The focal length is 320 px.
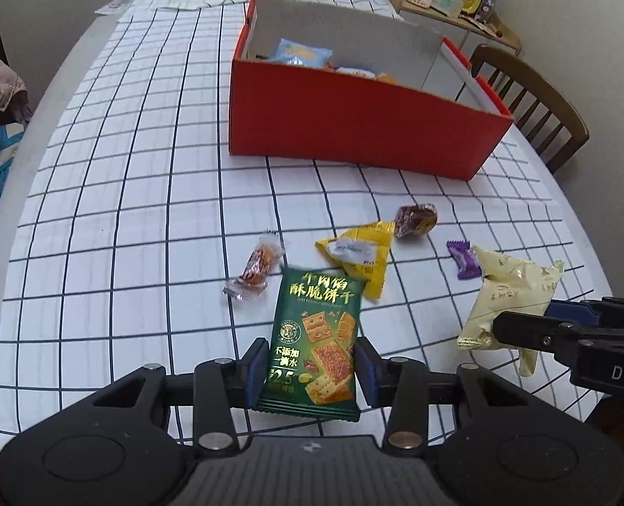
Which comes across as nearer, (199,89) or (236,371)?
(236,371)

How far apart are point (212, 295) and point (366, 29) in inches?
16.00

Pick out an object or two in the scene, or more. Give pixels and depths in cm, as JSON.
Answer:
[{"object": "brown sweet", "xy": [415, 219], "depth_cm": 27.2}, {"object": "purple candy", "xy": [463, 260], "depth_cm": 29.1}, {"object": "yellow packet", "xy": [360, 252], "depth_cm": 24.6}, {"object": "red box", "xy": [358, 119], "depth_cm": 27.8}, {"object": "wooden chair", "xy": [539, 96], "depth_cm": 75.9}, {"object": "green cracker packet", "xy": [315, 333], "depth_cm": 14.9}]

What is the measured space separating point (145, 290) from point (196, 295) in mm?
42

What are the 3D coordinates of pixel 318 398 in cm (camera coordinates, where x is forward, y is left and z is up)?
(13.5, -0.3, -6.5)

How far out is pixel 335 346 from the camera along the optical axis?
0.479 feet

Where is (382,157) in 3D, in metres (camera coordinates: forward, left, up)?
(0.328, -0.074, 0.101)

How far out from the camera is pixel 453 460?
0.160ft

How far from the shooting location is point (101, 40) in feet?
1.380

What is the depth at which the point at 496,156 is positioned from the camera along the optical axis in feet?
1.367

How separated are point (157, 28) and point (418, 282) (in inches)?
24.85

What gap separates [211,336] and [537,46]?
140.7 centimetres

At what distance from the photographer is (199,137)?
0.317 metres

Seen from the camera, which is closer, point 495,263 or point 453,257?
point 495,263

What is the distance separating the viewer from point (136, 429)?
5.6 centimetres

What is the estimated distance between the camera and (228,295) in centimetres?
23.8

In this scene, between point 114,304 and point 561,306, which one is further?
point 114,304

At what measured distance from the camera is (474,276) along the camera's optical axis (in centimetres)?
29.3
